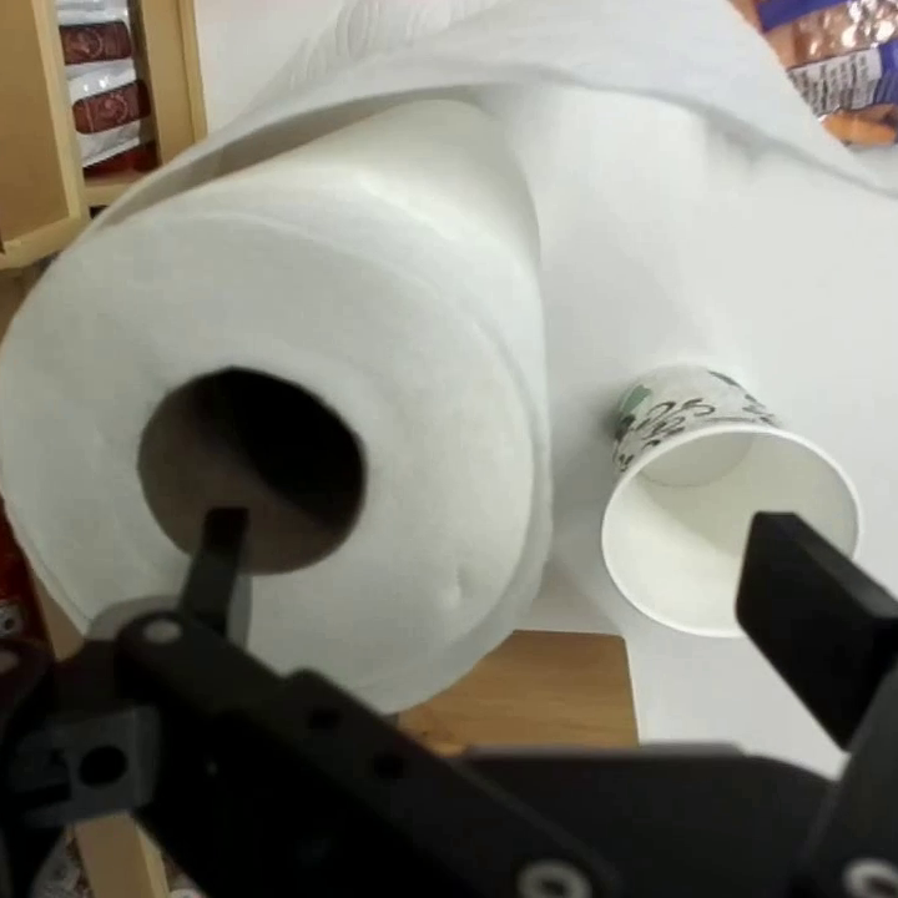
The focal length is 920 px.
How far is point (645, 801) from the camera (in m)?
0.09
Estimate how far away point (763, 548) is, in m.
0.15
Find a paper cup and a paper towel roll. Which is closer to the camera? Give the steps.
Paper cup: pixel (715, 465), depth ~ 42.6 cm
Paper towel roll: pixel (271, 353), depth ~ 15.0 cm
Comparison: 15.0 < 42.6
Closer: paper towel roll
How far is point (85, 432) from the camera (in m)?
0.16
